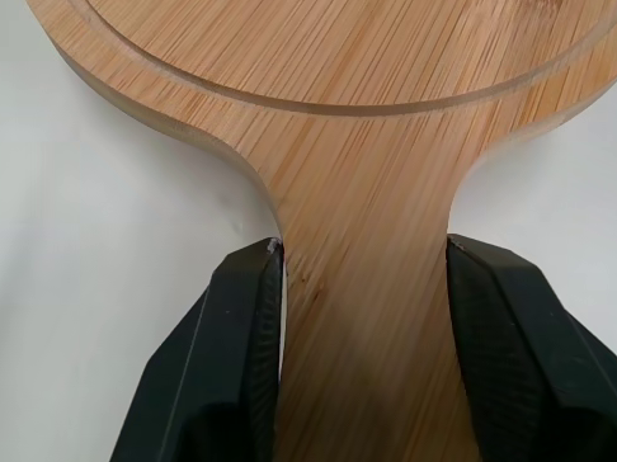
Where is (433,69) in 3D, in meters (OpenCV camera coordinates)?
(0.028, -0.036, 0.108)

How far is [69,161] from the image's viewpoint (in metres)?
0.148

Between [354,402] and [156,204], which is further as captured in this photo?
[156,204]

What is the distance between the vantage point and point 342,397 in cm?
8.3

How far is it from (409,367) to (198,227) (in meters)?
0.082

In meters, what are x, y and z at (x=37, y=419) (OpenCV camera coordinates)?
(-0.063, 0.044, 0.119)

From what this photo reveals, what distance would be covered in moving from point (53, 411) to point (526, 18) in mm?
146

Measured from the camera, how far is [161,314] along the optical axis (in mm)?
134

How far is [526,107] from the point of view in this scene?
0.106 meters

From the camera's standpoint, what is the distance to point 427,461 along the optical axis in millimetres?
80

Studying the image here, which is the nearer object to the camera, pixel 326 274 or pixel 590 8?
pixel 326 274

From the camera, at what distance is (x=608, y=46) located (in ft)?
0.370

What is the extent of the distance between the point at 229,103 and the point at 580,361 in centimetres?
7.9

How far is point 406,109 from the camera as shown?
0.342 feet

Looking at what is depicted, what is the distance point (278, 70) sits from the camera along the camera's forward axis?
10.7 centimetres

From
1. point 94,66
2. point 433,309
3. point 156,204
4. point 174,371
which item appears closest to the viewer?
point 174,371

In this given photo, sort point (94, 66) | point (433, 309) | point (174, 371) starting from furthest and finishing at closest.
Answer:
1. point (94, 66)
2. point (433, 309)
3. point (174, 371)

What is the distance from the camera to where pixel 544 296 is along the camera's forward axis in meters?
0.068

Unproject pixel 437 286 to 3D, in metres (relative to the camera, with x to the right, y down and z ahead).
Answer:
(0.023, 0.010, 0.089)

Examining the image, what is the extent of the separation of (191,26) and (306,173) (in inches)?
1.86

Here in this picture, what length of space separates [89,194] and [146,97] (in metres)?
0.051

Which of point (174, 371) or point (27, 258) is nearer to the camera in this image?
point (174, 371)
